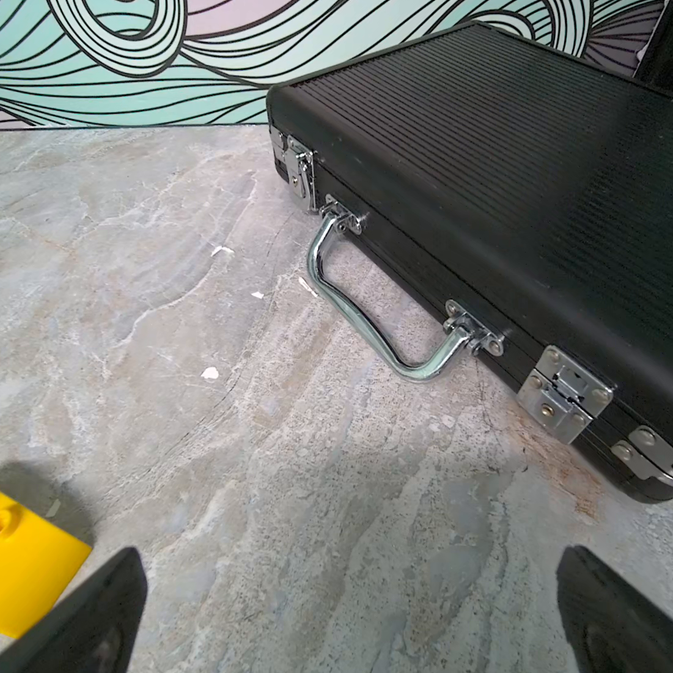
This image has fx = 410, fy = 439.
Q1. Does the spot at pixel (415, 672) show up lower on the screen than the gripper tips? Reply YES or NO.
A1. YES.

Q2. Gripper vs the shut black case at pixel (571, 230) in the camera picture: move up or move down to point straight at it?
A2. Direction: up.

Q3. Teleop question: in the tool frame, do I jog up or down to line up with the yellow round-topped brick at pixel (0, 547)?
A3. For pointing at the yellow round-topped brick at pixel (0, 547), the required vertical shift in the gripper's frame is down.

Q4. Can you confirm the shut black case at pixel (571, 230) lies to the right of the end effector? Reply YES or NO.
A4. YES.

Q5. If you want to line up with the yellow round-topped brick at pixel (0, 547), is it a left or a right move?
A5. Left, no doubt.

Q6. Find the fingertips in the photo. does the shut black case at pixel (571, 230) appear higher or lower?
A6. The shut black case at pixel (571, 230) is higher in the photo.

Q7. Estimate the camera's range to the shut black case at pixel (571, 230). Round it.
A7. The shut black case at pixel (571, 230) sits about 19 centimeters away.

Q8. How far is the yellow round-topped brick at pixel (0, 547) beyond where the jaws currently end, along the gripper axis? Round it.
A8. 4 centimeters or so.

